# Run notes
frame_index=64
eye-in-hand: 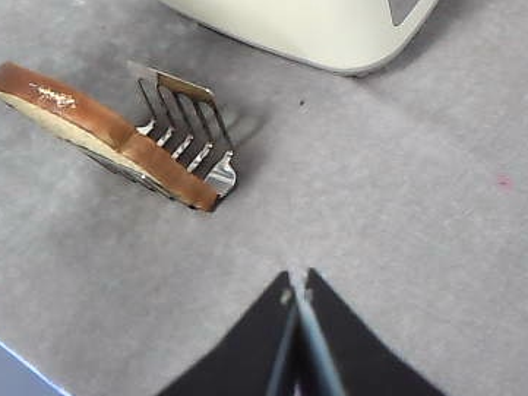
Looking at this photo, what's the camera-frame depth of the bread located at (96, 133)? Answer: 37 cm
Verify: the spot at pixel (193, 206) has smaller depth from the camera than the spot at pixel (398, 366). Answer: Nope
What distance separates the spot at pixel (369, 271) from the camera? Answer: 42 cm
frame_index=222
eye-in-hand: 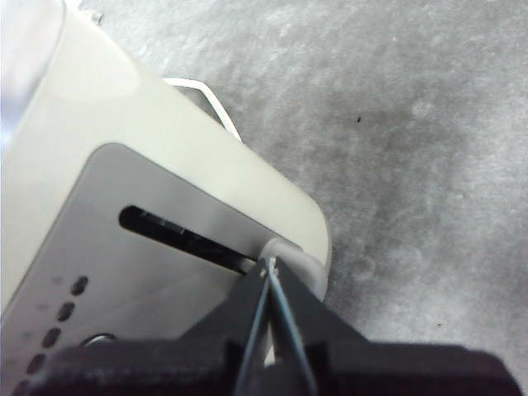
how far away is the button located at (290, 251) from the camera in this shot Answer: 15 cm
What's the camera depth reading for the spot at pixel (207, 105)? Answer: 37 cm
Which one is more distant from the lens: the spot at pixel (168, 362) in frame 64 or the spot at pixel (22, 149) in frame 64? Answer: The spot at pixel (22, 149) in frame 64
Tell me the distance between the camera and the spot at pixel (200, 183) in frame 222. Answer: 13 cm
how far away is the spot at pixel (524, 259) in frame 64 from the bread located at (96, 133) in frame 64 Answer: 26 cm
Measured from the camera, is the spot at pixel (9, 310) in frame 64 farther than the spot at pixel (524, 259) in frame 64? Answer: Yep
